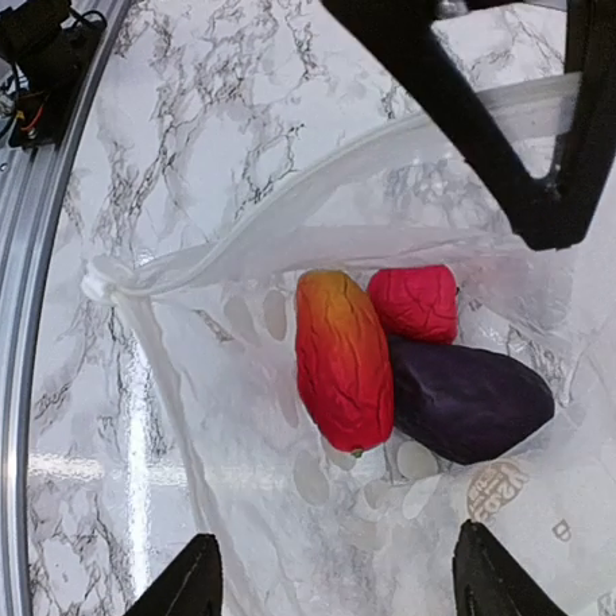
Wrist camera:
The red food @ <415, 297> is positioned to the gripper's right.
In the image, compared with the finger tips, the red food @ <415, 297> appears higher.
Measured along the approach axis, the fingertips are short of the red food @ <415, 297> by 20 cm.
